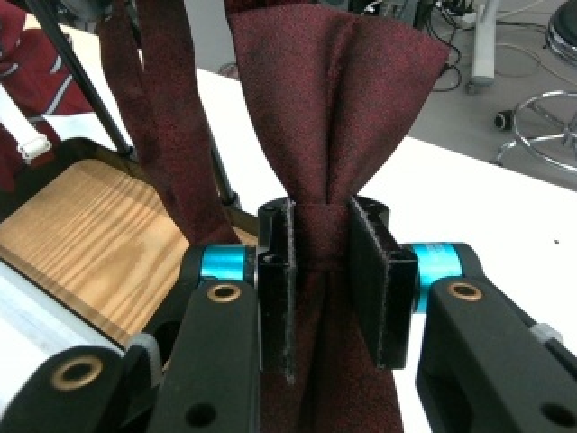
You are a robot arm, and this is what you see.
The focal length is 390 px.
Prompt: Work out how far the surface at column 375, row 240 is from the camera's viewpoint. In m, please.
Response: Around 0.081 m

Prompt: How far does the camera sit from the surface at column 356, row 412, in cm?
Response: Around 8.5 cm

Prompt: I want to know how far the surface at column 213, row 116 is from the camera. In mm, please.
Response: Around 341 mm

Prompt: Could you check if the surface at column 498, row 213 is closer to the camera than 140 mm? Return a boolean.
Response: False

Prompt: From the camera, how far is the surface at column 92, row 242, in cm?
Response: Around 24.9 cm

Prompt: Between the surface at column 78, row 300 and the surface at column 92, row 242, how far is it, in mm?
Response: Around 41 mm

